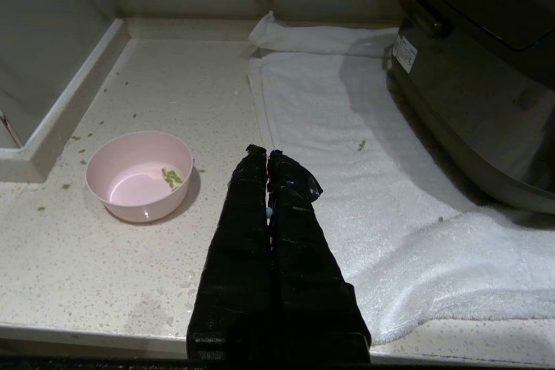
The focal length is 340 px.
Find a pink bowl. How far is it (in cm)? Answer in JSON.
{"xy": [139, 167], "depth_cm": 42.2}
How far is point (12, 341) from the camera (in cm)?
32.0
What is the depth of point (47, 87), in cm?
44.2
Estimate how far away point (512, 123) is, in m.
0.300
